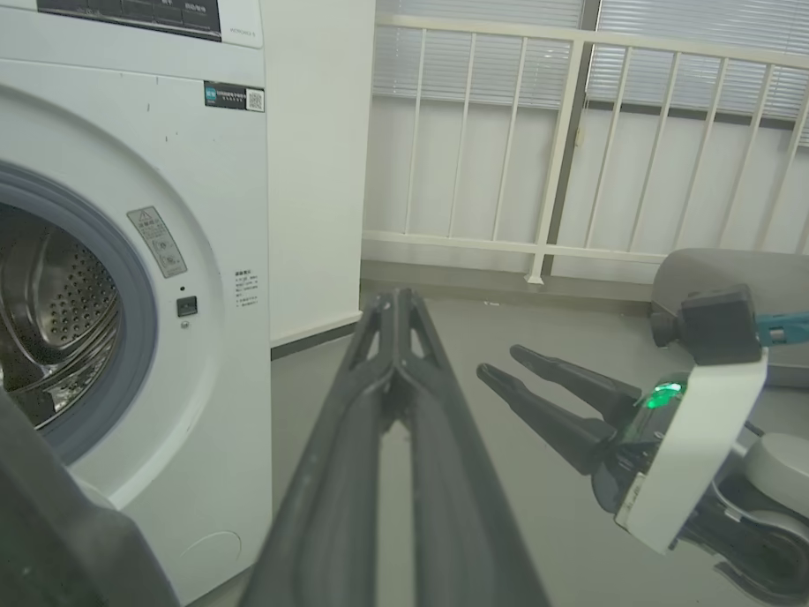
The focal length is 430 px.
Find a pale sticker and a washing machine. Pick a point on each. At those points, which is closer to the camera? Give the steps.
Pale sticker: at (145, 217), depth ≈ 44.6 cm
Washing machine: at (55, 92), depth ≈ 35.6 cm
Depths: 35.6 < 44.6
Answer: washing machine
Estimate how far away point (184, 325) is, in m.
0.508
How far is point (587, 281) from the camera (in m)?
2.021
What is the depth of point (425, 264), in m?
2.142
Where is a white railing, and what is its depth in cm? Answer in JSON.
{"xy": [780, 220], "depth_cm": 178.1}
